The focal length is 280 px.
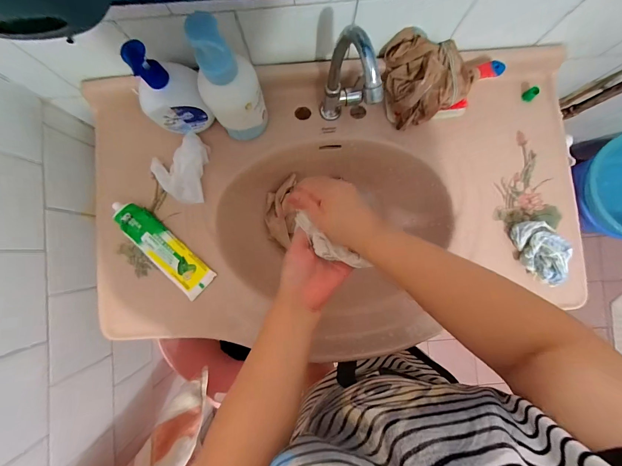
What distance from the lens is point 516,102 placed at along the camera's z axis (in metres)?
0.482

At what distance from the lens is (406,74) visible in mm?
426

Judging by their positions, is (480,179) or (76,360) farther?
(76,360)

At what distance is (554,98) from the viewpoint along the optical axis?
47.4 centimetres

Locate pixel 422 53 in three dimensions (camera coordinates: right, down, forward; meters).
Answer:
(0.166, -0.268, 0.419)

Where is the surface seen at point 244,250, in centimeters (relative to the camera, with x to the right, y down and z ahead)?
(-13.1, 3.5, 55.6)

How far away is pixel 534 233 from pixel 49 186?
81.0 cm

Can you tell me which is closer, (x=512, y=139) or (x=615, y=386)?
(x=615, y=386)

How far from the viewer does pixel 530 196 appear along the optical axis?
47.0 cm

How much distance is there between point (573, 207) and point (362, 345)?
0.410 metres

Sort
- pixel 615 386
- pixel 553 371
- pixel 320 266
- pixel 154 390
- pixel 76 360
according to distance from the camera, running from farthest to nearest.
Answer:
pixel 154 390 → pixel 76 360 → pixel 320 266 → pixel 553 371 → pixel 615 386

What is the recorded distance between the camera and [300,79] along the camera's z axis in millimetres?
467

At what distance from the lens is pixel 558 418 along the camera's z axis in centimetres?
21.0

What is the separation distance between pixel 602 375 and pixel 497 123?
1.371 ft

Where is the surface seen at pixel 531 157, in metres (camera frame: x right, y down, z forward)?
(0.370, -0.126, 0.472)

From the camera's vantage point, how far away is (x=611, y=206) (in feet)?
3.216

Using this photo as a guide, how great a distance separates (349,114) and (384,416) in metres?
0.445

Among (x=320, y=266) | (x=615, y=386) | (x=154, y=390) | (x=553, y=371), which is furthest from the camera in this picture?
(x=154, y=390)

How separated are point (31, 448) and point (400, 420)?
0.569 metres

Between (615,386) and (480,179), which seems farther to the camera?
(480,179)

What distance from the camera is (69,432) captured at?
0.497m

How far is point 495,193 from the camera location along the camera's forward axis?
0.467 metres

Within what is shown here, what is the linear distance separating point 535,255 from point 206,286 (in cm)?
52.9
